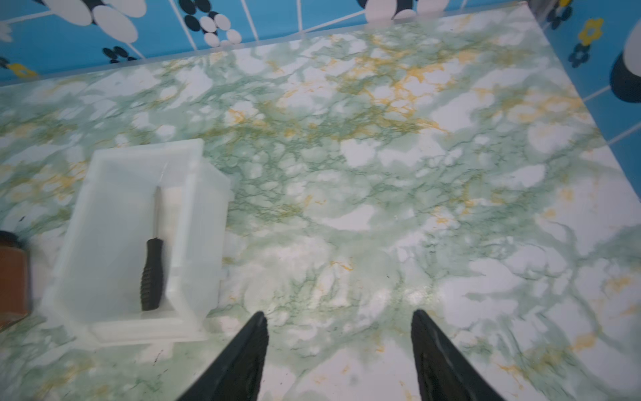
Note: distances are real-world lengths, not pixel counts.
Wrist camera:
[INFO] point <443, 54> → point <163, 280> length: 18.9 in
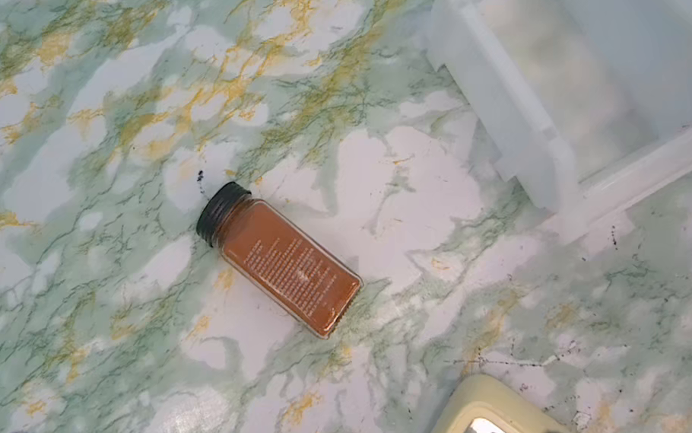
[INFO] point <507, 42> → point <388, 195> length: 5.5 in
